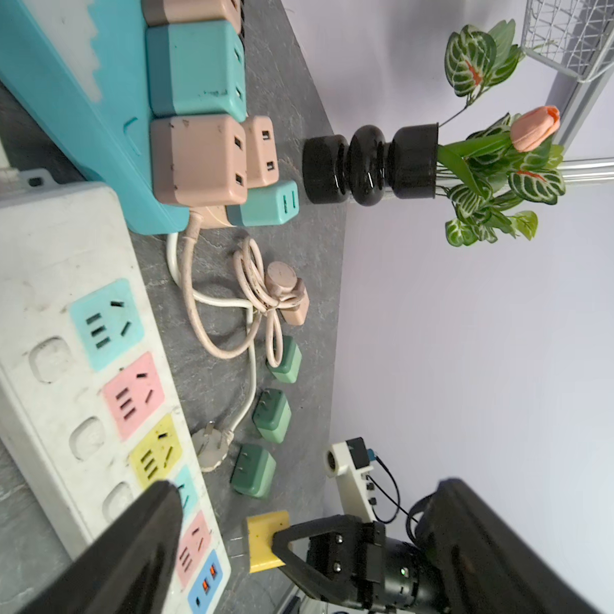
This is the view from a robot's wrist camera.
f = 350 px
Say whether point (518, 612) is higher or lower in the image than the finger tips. Lower
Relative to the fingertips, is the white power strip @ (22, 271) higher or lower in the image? Higher
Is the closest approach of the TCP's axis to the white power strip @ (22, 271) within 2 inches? No
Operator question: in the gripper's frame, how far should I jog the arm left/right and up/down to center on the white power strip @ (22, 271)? 4.3 inches to the left, then 1.5 inches up
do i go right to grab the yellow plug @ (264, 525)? No
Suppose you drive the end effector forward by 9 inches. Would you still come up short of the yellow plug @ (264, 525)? No
